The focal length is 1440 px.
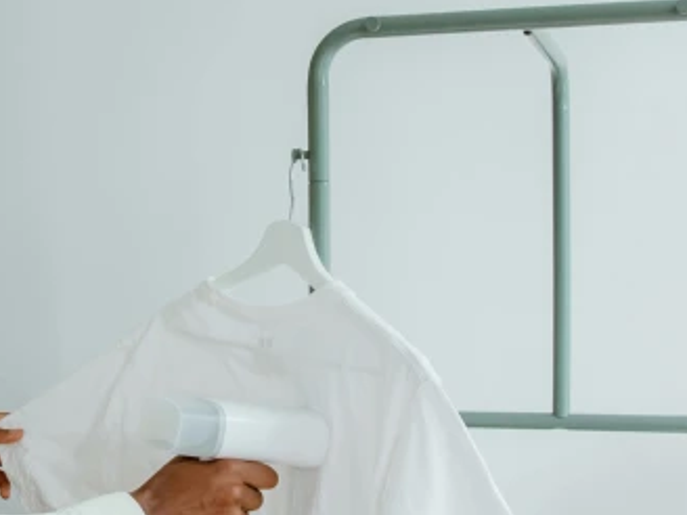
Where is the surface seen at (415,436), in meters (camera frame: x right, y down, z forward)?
(0.06, 0.16, 1.28)

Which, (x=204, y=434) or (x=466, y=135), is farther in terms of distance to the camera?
(x=466, y=135)

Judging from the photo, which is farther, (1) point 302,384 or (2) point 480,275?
(2) point 480,275

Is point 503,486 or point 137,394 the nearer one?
point 137,394

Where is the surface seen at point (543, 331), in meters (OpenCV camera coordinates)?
(0.27, 0.10, 1.98)

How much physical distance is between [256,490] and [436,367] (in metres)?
0.76

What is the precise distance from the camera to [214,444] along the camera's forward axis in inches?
47.8

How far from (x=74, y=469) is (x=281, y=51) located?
2.59 ft

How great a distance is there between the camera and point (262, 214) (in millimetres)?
2030

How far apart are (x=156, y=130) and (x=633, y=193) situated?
0.66 meters

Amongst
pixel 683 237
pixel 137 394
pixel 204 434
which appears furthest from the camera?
pixel 683 237

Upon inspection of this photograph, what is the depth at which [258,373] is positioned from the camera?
56.2 inches

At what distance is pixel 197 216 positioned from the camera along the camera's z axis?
2046 millimetres

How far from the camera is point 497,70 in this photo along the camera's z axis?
199 cm

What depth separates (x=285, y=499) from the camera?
4.67 feet

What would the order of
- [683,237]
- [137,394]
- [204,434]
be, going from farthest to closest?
[683,237]
[137,394]
[204,434]

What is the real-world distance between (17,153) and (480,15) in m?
0.92

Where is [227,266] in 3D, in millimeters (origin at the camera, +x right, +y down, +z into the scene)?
(-164, 13, 2035)

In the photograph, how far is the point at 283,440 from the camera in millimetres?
1284

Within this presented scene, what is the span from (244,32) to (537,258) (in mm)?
518

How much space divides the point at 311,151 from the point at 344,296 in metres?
0.21

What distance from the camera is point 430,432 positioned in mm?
1285

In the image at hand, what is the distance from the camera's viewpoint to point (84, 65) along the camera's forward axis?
2.08 metres
